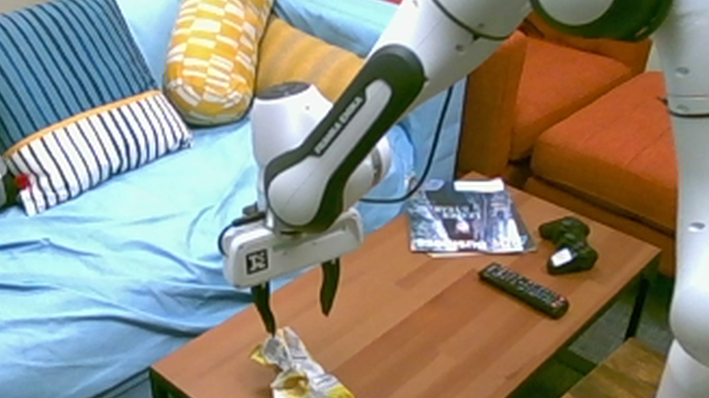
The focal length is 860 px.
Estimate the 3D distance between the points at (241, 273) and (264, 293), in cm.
5.8
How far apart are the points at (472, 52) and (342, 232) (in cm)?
38.2
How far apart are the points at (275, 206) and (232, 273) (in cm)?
17.9
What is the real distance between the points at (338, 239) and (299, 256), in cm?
6.1
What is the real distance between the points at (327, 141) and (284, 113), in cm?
13.5
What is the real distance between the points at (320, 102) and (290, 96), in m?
0.038
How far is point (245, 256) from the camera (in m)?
1.109
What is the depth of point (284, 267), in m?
1.148
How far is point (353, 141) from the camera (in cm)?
89.4
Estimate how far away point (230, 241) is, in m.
1.104
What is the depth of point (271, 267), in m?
1.137
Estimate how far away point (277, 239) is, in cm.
112.2
